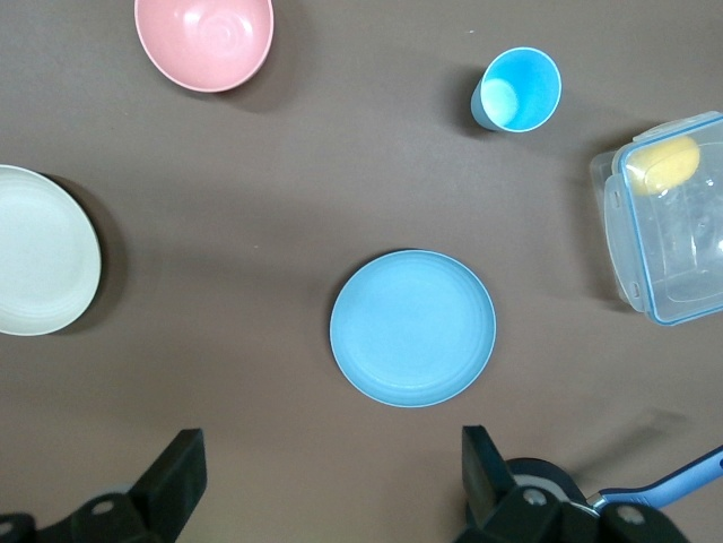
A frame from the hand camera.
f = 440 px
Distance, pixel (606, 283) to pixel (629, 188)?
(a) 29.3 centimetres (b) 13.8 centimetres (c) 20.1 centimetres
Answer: (b) 13.8 centimetres
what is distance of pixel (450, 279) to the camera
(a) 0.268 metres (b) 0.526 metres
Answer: (b) 0.526 metres
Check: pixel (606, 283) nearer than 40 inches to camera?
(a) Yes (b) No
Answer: (a) Yes
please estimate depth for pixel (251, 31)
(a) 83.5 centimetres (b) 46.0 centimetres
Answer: (b) 46.0 centimetres
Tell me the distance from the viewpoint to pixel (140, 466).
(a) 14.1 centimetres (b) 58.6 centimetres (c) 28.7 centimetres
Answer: (b) 58.6 centimetres
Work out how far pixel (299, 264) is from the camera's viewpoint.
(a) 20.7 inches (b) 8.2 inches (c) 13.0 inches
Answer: (a) 20.7 inches
